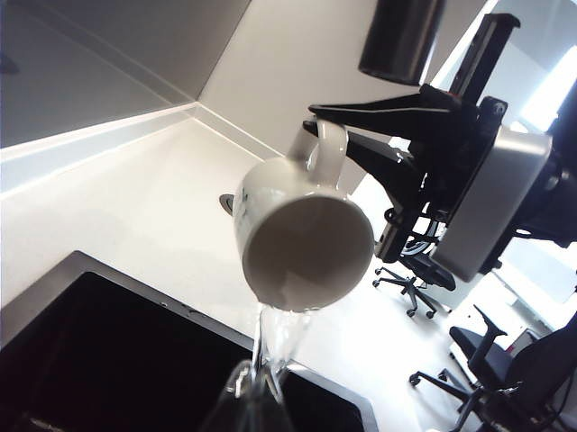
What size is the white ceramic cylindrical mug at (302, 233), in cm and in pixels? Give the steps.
Physical size ≈ 11.2 cm
Opposite edges: (283, 158), (322, 306)
Size in pixels = √((322 - 283)² + (306 - 158)²) = 153 px
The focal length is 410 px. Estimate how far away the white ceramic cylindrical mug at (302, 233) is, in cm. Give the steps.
Depth = focal length · physical size / size in pixels = 410 · 11.2 / 153 = 30.0 cm
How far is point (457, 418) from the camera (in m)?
2.318
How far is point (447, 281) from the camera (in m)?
3.318
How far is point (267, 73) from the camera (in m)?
1.300
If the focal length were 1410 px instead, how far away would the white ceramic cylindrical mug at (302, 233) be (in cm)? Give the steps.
Depth = focal length · physical size / size in pixels = 1410 · 11.2 / 153 = 103.2 cm
